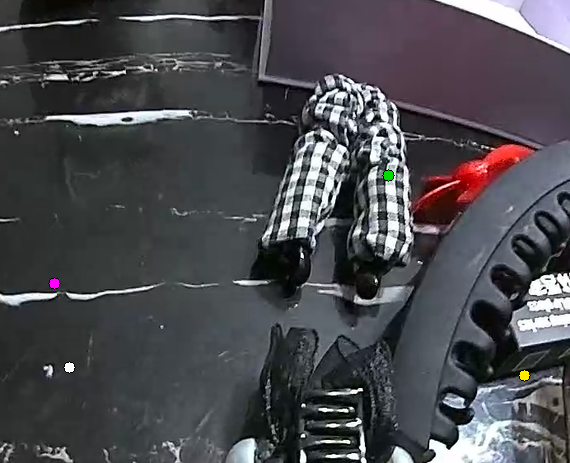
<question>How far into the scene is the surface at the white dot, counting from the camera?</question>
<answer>12.1cm.</answer>
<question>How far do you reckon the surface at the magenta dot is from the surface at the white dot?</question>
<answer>2.8cm.</answer>
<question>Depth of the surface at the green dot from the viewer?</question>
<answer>15.6cm.</answer>
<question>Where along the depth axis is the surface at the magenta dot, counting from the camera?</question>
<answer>13.7cm.</answer>
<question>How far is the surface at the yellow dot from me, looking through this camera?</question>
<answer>14.7cm.</answer>
